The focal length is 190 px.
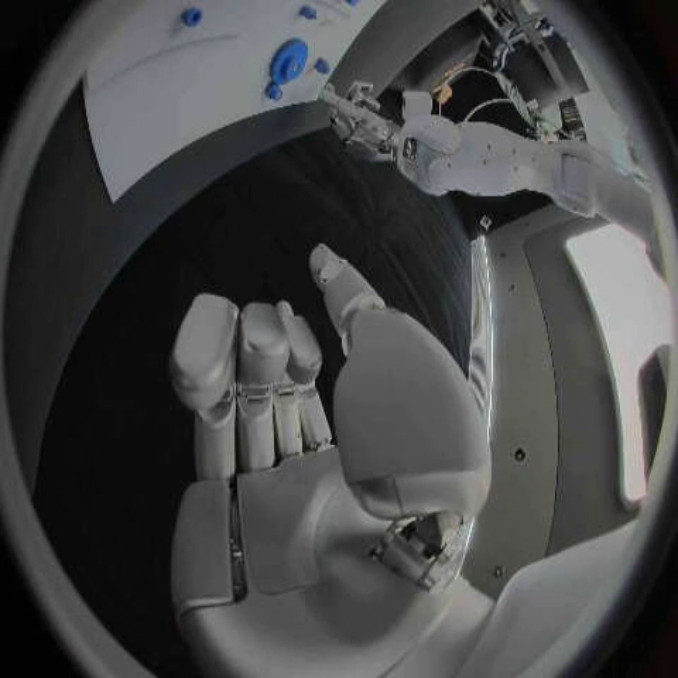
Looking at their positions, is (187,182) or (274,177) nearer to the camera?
(187,182)

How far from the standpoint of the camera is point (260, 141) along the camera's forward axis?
0.27m

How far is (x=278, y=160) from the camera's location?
661 mm

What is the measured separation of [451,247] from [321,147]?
162.3cm

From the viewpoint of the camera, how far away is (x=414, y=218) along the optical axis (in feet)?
4.29

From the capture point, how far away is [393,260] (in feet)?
3.45

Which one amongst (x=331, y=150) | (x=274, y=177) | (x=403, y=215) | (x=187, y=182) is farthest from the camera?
(x=403, y=215)

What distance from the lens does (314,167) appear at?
77.4 centimetres

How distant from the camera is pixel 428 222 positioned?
1.47 m

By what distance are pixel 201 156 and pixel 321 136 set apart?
3.128 feet

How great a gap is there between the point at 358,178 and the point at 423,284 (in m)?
0.71

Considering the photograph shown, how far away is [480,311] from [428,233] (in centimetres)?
109.3

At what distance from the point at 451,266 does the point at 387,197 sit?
99.4cm

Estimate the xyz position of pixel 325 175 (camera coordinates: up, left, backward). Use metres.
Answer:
(0.640, 0.039, -0.809)

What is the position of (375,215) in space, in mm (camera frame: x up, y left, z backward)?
(572, -240, -1004)

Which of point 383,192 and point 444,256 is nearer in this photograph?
point 383,192

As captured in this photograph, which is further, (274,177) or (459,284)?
(459,284)

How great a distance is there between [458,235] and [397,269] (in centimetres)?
175.0

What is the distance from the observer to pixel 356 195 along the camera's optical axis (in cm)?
92.8

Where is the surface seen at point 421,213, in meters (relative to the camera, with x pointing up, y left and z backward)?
(0.856, -0.754, -1.404)

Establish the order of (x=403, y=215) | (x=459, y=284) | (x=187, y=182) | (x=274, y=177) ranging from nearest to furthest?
(x=187, y=182), (x=274, y=177), (x=403, y=215), (x=459, y=284)

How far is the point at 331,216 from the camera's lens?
0.80 meters

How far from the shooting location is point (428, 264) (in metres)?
1.33
